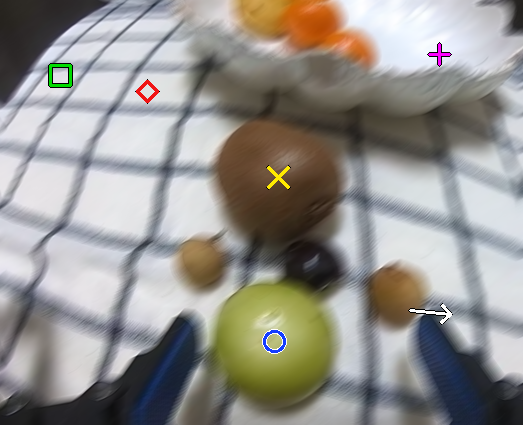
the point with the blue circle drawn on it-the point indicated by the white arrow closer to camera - the point with the blue circle drawn on it
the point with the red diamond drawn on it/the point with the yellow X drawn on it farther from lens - the point with the red diamond drawn on it
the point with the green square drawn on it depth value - 27.7 centimeters
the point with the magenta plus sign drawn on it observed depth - 26.0 centimeters
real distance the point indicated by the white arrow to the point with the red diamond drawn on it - 25.6 centimeters
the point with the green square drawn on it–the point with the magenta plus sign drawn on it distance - 35.9 centimeters
